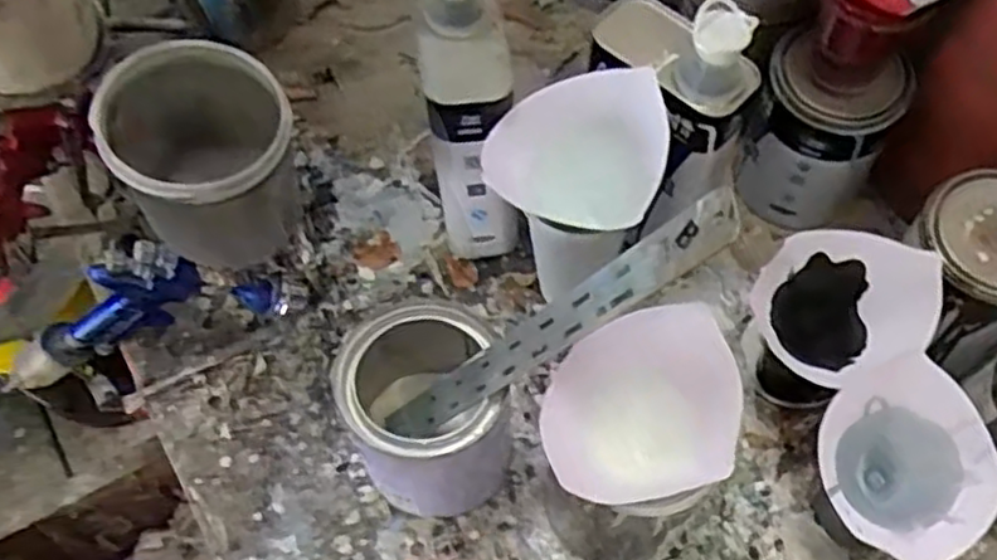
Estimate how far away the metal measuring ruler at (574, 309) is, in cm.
48.3
